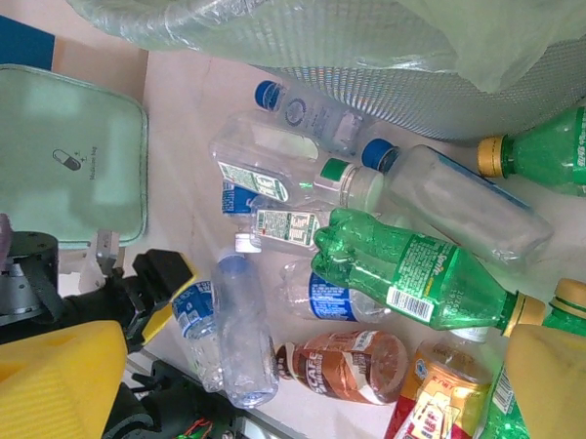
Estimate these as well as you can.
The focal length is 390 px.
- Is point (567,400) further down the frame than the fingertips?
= yes
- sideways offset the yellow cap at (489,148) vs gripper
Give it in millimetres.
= 127 to the right
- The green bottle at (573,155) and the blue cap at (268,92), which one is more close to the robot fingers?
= green bottle
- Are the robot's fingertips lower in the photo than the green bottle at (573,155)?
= yes
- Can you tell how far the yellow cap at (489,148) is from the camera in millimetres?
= 279
